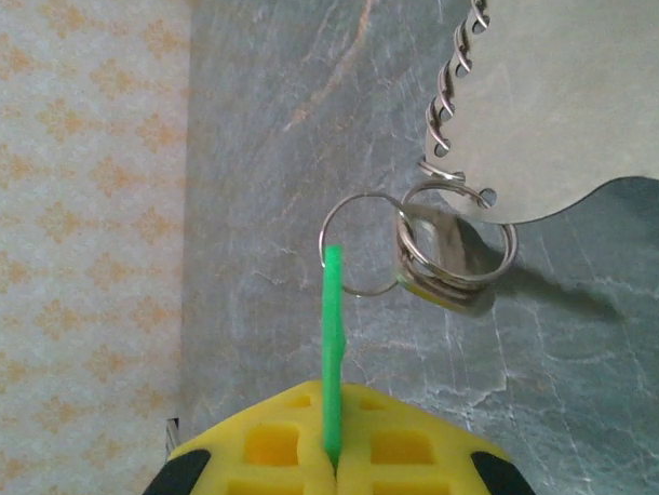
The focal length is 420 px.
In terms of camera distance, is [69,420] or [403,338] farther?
[69,420]

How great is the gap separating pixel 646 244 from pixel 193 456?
0.329 feet

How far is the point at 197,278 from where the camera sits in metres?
0.511

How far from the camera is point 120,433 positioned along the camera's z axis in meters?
0.675

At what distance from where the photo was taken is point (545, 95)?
0.364 ft

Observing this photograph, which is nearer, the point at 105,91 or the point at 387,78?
the point at 387,78

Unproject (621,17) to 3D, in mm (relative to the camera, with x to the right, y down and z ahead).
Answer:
(68, -54, 96)

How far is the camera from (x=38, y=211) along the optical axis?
59.4 centimetres

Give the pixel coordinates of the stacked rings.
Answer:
(439, 283)

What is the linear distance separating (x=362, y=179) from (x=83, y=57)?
59.3 centimetres

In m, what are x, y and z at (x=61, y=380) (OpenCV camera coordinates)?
(-0.395, 0.197, 0.628)

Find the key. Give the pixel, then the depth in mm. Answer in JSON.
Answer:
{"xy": [334, 324], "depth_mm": 62}

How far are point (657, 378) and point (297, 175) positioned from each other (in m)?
0.204

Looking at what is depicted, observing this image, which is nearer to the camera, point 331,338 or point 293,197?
point 331,338

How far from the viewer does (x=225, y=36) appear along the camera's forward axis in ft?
1.357

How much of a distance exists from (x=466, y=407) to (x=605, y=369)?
0.050 metres

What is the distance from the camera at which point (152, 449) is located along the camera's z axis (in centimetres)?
70.1

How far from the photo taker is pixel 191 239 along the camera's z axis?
0.541 metres

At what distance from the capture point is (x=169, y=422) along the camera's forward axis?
70.4 centimetres
